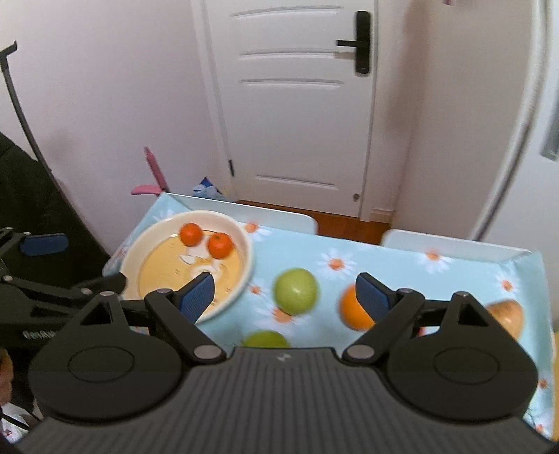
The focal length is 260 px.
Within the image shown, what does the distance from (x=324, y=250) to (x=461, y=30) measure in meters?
0.59

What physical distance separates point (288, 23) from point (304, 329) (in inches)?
43.67

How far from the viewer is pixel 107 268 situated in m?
0.32

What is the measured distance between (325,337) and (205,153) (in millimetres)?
1241

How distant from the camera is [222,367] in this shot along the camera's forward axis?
0.05m

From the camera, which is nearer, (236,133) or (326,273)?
(326,273)

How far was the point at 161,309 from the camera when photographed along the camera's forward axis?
2.97 inches

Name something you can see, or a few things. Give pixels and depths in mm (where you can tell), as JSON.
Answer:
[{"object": "green apple", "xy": [296, 290], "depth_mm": 280}, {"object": "yellowish fruit", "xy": [508, 314]}, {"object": "daisy tablecloth", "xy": [384, 265], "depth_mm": 343}, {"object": "cream plate", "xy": [245, 265], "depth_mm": 330}, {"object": "orange", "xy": [355, 311]}]

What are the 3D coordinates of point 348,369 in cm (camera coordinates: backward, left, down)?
(-5.0, -1.5, 3.5)

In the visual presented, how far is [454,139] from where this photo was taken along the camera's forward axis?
1.671 feet

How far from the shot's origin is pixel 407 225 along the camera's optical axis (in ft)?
3.24

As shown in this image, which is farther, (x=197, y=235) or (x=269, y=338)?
(x=197, y=235)

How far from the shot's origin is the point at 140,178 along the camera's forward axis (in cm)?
90.1

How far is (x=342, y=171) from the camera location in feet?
4.26

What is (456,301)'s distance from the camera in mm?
76

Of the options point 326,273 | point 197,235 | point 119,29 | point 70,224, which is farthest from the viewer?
point 119,29

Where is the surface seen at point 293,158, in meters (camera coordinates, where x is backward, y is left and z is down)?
(-1.339, -0.051, -0.301)

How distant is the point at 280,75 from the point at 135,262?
102.1cm
